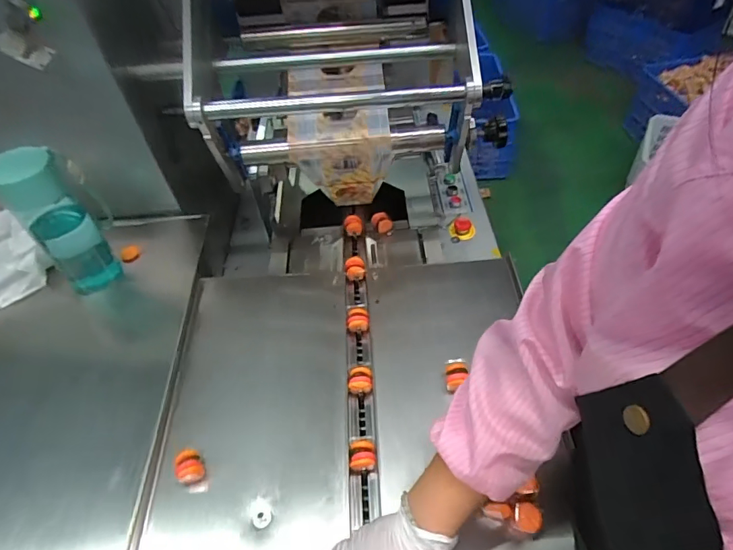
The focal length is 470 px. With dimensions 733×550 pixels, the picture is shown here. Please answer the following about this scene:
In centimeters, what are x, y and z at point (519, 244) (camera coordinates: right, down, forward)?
(67.5, -13.5, 204.0)

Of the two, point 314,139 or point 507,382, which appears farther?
point 314,139

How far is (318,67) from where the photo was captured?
720 mm

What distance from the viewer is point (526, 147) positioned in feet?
6.626

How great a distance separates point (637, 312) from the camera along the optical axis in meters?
0.249

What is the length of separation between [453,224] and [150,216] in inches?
23.61

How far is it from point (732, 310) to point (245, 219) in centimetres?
97.3

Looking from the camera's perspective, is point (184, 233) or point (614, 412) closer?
point (614, 412)

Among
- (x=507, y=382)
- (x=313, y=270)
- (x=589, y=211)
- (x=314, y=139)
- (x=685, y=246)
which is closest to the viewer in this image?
(x=685, y=246)

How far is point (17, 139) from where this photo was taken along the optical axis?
702mm

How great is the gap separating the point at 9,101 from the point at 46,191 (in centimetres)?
13.6

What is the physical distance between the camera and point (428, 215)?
1.043 m

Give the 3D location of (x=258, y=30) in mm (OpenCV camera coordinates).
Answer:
(-170, -388, 762)

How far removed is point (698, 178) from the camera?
210mm

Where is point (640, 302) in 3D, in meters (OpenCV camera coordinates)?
(0.146, 0.015, 0.244)

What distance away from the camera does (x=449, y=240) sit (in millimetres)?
1024

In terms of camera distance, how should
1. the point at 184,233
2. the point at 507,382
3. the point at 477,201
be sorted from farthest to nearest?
the point at 477,201
the point at 184,233
the point at 507,382

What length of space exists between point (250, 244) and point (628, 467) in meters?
0.950

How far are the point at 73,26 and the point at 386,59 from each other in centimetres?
41.3

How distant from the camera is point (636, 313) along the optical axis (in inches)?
9.82

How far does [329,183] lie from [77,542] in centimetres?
207.6

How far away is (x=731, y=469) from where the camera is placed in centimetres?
21.0
